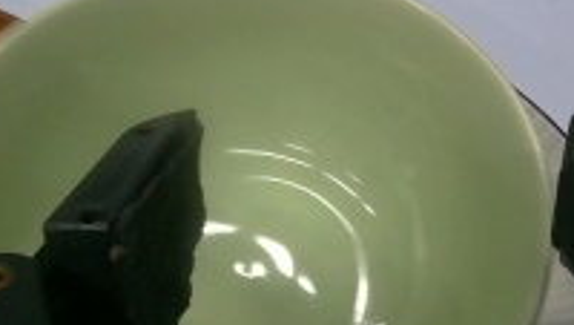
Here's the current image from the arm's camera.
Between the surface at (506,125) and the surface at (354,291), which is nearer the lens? the surface at (506,125)
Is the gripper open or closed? The gripper is open.
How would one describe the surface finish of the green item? Smooth and glossy
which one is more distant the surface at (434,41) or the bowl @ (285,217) the bowl @ (285,217)
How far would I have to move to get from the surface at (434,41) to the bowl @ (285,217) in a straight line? 7.0 cm
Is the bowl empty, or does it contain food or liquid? The bowl appears to be empty.
